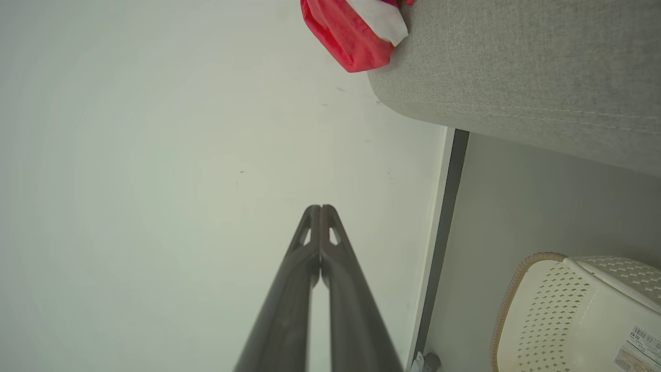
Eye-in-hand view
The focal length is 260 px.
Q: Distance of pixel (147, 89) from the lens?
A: Approx. 51.9 centimeters.
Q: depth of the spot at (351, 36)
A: Approx. 25.5 centimeters.
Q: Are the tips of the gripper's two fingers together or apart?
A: The tips of the two fingers are together.
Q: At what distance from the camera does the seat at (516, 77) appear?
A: Approx. 15.0 centimeters.
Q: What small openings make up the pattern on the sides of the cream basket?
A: Holes
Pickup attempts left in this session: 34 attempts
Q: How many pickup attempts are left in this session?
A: There are 34 attempts left in this session.
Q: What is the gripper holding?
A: Nothing at all
